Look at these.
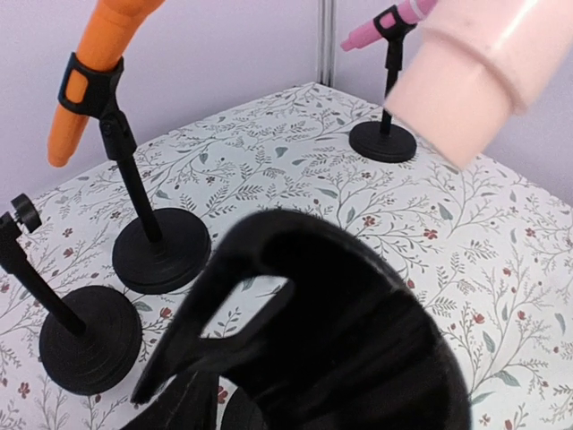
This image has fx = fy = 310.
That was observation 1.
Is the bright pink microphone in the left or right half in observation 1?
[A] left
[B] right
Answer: [B]
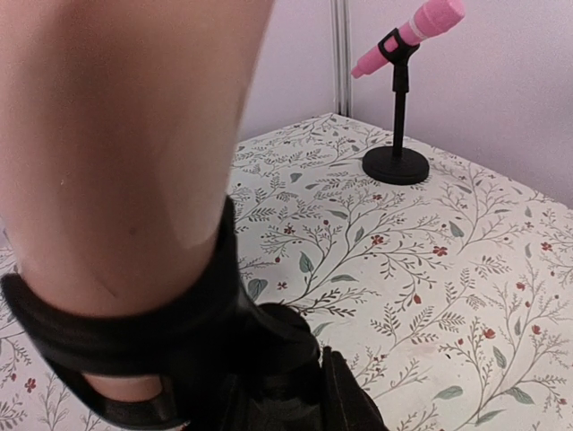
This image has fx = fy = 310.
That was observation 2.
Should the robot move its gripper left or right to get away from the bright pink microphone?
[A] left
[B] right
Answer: [A]
